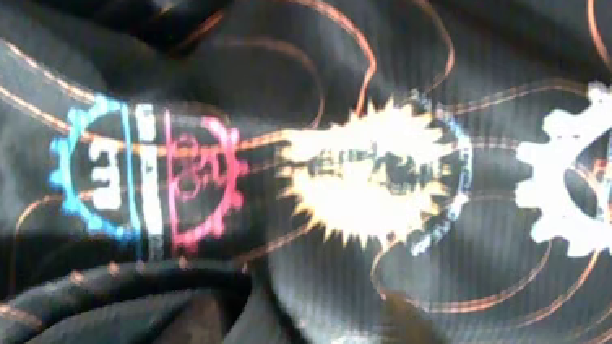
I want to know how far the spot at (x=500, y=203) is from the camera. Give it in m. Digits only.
0.125
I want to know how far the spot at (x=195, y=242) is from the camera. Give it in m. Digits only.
0.128
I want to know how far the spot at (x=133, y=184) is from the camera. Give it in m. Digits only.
0.122
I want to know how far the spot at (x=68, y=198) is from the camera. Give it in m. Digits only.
0.122
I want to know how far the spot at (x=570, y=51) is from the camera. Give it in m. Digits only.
0.115
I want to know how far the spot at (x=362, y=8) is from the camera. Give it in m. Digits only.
0.107
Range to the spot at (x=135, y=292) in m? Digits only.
0.128
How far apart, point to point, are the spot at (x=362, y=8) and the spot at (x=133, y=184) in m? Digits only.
0.065
